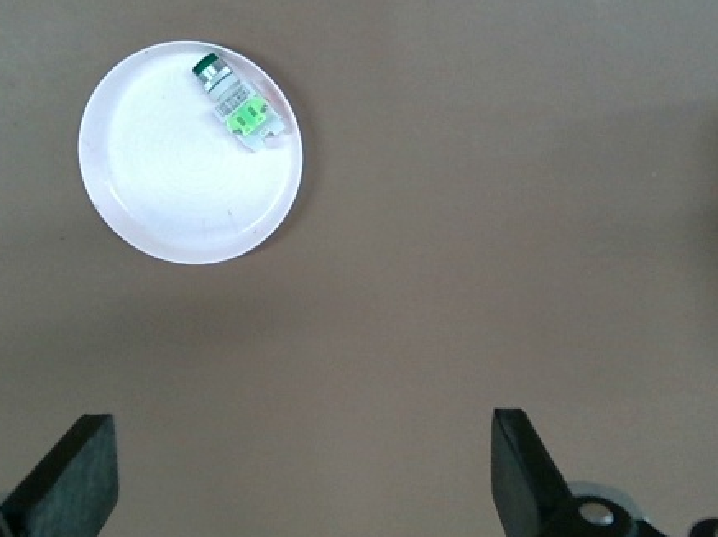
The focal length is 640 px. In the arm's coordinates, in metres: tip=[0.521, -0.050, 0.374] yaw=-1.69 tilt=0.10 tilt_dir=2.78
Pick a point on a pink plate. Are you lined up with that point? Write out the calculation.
Pink plate: at (171, 217)
Going straight down, the gripper lands at: (347, 174)
Error right in the image: about -0.152 m
Error up in the image: about -0.036 m
Image right, in the arm's axes = (cos(yaw), sin(yaw)) = (cos(-1.69), sin(-1.69)) = (-0.119, -0.993)
Image up, in the arm's axes = (-sin(yaw), cos(yaw)) = (0.993, -0.119)
Move = error right * image right + error up * image up = -0.152 * (-0.119, -0.993) + (-0.036) * (0.993, -0.119) = (-0.018, 0.155) m
Target = tip + move = (0.521, -0.050) + (-0.018, 0.155) = (0.503, 0.105) m
Distance to move = sqrt((-0.018)^2 + 0.155^2) = 0.156 m
Lined up (within 0.02 m)? 0.156 >= 0.02, so no
